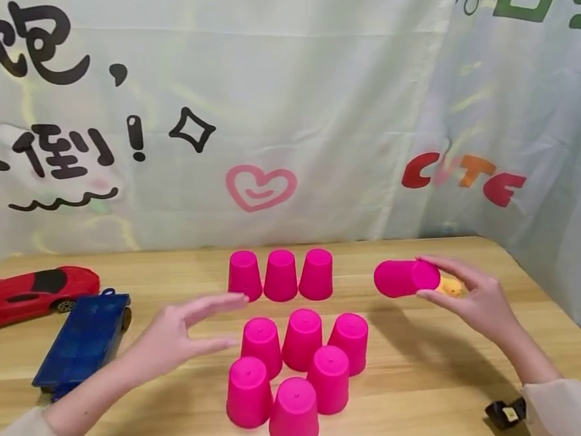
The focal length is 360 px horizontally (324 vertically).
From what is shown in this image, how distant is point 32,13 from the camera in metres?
0.43

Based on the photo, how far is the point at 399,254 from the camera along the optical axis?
2.358 feet

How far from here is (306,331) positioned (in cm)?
47.9

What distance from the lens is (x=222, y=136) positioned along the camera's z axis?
1.833 ft

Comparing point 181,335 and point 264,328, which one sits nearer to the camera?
point 181,335

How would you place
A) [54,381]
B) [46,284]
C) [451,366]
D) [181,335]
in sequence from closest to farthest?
[181,335]
[54,381]
[451,366]
[46,284]

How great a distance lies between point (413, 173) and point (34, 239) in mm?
717

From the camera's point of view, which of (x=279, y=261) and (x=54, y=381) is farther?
(x=279, y=261)

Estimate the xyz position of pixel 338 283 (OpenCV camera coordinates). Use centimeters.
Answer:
(8.7, 12.8, 65.8)

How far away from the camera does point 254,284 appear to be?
2.021 feet

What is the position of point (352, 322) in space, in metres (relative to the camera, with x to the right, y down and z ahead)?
(0.081, 0.151, 0.485)

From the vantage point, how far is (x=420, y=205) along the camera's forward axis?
714 mm

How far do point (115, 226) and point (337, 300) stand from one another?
42.8cm

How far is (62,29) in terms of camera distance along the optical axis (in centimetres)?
42.6

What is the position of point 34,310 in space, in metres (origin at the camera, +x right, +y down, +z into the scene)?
(-0.399, 0.159, 0.573)

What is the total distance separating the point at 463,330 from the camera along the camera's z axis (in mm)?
580

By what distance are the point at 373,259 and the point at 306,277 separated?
159 millimetres

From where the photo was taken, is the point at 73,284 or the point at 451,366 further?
the point at 73,284

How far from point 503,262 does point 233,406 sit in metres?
0.55

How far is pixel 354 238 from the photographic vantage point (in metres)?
0.75

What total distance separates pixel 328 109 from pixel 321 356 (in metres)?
0.38

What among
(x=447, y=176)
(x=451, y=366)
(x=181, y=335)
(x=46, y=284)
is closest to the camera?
(x=181, y=335)

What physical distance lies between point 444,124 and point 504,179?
0.18 metres
